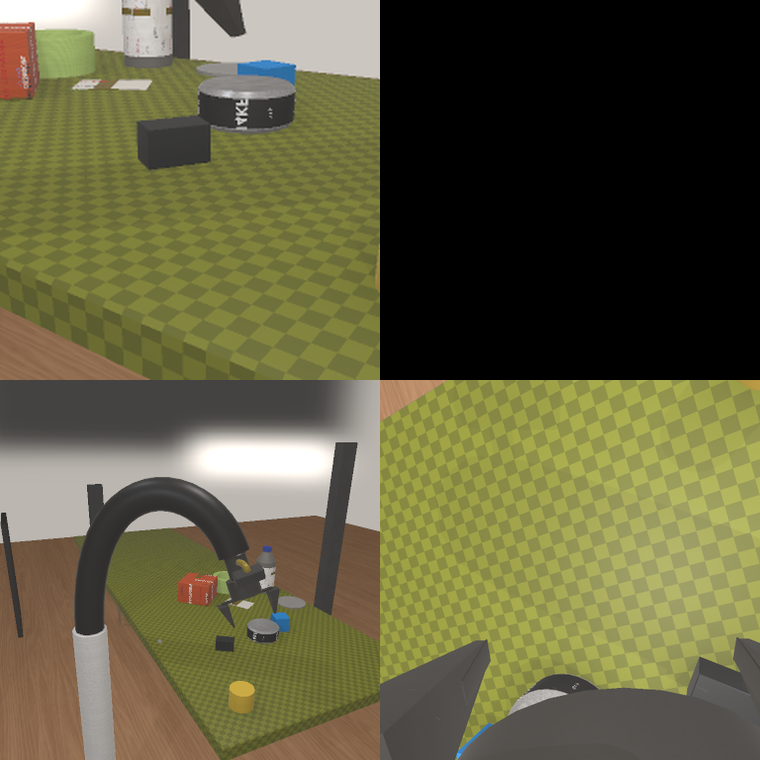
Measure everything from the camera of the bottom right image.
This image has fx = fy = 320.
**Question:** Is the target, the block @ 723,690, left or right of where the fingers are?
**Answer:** right

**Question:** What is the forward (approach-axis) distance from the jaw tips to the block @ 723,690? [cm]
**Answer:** 4.8 cm

